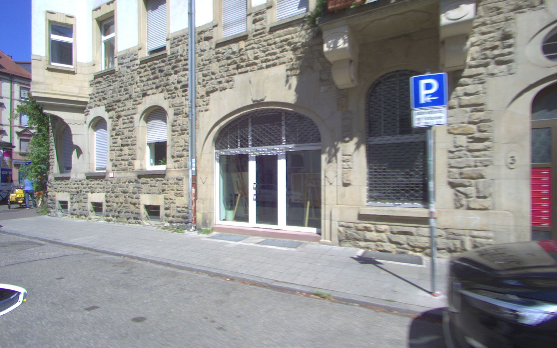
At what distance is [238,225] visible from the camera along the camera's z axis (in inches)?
323

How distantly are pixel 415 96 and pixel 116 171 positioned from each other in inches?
401

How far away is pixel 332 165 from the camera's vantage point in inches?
257

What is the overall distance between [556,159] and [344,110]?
12.4ft

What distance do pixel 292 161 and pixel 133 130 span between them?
644cm

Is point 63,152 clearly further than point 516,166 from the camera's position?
Yes

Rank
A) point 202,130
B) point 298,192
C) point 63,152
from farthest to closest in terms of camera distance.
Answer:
point 63,152
point 202,130
point 298,192

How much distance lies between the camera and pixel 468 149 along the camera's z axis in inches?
207

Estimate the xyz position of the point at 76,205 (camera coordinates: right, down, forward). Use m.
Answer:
(-8.26, 1.04, 11.60)

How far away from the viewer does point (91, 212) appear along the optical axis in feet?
36.7

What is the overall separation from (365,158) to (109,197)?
9.29m

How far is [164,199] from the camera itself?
9.13 meters

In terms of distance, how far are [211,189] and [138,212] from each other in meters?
3.22

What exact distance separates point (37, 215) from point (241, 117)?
1091 centimetres

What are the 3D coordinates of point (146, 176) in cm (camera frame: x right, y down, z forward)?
(-443, -10, 955)

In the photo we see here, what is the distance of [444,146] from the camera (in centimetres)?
548

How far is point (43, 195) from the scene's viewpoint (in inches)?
521

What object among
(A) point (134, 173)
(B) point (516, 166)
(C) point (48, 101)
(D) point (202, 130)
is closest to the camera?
(B) point (516, 166)

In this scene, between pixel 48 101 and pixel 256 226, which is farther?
pixel 48 101

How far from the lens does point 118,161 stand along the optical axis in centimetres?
1034

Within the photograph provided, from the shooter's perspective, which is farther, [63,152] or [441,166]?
[63,152]

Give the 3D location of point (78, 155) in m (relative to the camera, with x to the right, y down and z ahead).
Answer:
(-8.24, -0.96, 11.71)

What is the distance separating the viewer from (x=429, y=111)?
12.6 ft
